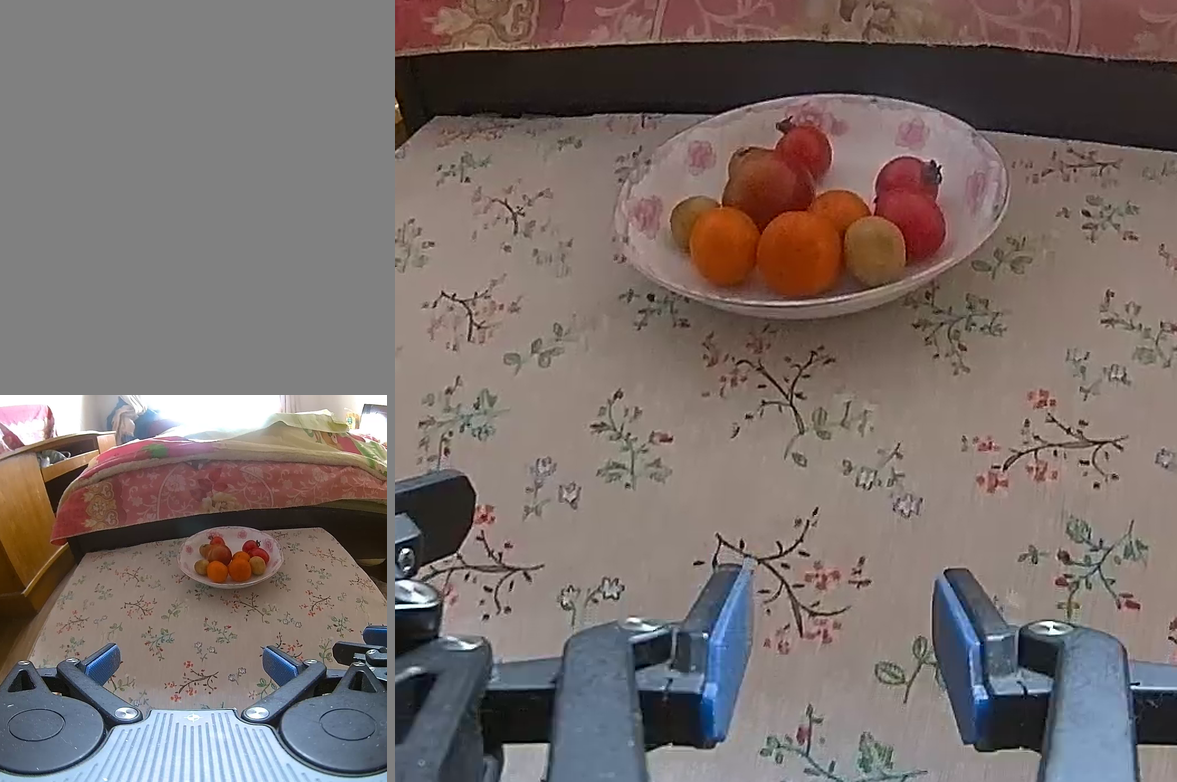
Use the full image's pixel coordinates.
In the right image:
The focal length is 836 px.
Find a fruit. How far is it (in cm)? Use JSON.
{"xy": [799, 253], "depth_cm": 33.6}
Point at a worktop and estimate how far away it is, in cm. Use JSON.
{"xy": [1112, 401], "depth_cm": 30.8}
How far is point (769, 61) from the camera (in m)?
0.466
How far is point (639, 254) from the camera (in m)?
0.348
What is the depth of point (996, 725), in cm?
9.5
